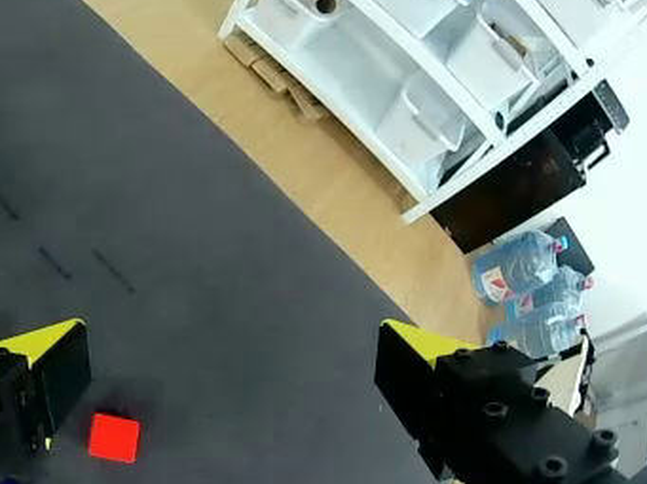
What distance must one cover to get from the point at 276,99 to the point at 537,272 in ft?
4.10

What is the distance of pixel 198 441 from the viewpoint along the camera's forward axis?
271mm

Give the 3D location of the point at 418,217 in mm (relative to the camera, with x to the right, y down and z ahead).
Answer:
(384, -91, 1591)

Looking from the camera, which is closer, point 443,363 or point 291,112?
point 443,363

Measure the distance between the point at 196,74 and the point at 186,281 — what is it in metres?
1.25

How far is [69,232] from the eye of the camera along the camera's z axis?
0.885 ft

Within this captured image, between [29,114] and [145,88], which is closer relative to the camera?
[29,114]

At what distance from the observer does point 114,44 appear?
1.168 ft

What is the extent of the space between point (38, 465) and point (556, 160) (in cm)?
160.0

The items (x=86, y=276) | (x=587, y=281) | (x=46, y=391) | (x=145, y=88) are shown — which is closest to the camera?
(x=46, y=391)

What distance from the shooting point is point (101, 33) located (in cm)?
35.0

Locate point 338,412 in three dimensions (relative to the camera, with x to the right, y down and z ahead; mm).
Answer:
(19, 158, 349)

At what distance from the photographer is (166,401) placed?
0.27 m

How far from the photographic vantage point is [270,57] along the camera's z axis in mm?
1506

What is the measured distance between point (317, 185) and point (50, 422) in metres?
1.39

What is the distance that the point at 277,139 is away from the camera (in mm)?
1416

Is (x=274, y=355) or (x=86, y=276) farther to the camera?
(x=274, y=355)

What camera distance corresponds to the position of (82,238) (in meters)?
0.28

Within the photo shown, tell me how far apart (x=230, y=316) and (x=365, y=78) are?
4.956 ft

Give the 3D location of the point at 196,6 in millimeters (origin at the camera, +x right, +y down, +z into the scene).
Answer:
(-529, -1029, 1474)

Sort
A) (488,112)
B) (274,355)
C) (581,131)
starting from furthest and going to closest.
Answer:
(581,131) > (488,112) > (274,355)

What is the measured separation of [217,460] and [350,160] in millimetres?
1406

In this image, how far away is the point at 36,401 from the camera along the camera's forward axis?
6.3 centimetres
